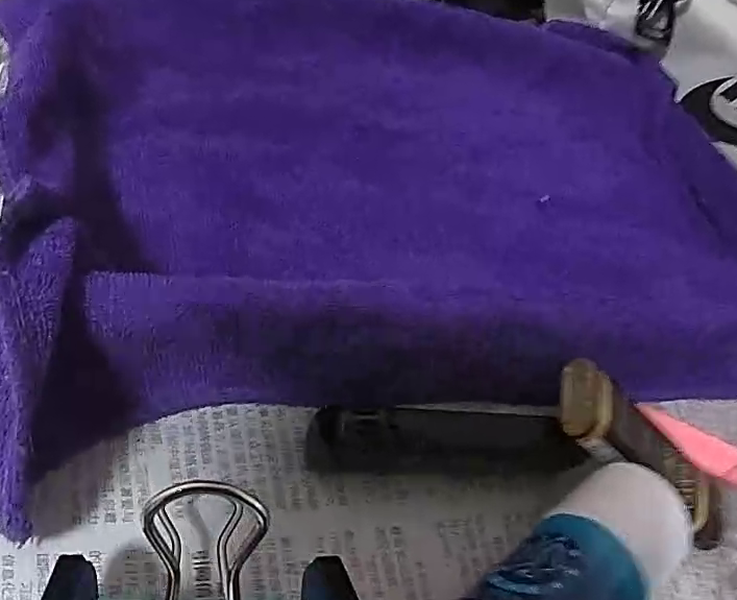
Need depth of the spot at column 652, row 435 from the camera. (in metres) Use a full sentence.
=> Measured from the camera, the spot at column 652, row 435 is 0.162 m away.
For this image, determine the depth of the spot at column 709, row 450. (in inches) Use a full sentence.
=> The estimated depth of the spot at column 709, row 450 from the camera is 7.3 in.
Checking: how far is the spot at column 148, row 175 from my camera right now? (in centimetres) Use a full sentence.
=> In this image, the depth of the spot at column 148, row 175 is roughly 20.4 cm.
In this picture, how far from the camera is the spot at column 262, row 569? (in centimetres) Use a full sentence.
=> The spot at column 262, row 569 lies at roughly 13.2 cm from the camera.
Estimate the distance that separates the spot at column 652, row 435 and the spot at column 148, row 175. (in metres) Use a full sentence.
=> As the crow flies, the spot at column 652, row 435 to the spot at column 148, row 175 is 0.175 m.
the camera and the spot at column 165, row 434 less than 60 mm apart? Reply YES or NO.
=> NO.
